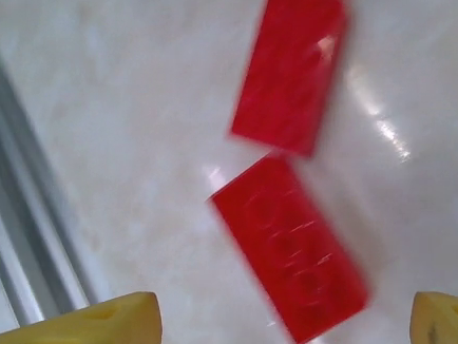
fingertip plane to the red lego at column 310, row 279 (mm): 47
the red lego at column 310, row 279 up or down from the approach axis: down
